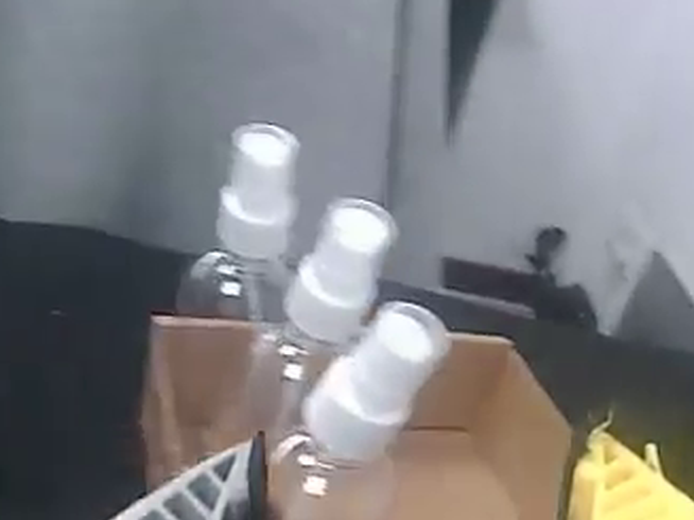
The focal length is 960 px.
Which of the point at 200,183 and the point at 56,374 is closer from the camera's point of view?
the point at 56,374

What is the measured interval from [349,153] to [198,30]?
0.451 feet

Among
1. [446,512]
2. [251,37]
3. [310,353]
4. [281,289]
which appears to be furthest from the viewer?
[251,37]

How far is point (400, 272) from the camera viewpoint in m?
0.775

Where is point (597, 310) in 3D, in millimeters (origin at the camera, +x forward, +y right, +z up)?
(1645, 429, -87)

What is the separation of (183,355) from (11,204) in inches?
14.24

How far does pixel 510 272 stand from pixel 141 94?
4.282 ft

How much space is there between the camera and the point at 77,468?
363 mm

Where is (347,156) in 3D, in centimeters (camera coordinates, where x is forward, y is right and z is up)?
(71.0, 0.0, 7.6)

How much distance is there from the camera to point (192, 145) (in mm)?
696

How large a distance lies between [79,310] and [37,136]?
0.249 meters

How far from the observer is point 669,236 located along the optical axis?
4.763ft

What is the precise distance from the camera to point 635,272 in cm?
153.9

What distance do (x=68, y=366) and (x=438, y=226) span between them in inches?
16.19

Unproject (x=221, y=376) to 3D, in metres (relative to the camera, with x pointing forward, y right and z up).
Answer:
(0.381, -0.050, -0.046)

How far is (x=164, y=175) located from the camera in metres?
0.706

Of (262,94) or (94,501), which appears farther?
(262,94)

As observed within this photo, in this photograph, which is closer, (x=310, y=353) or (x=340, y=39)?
(x=310, y=353)

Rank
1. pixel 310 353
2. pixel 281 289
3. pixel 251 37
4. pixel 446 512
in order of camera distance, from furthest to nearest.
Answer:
pixel 251 37 → pixel 446 512 → pixel 281 289 → pixel 310 353

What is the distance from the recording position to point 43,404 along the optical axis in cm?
38.9

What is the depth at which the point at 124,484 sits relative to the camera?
36.2cm

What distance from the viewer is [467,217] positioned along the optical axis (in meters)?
1.980

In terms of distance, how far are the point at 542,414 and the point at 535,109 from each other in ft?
4.772
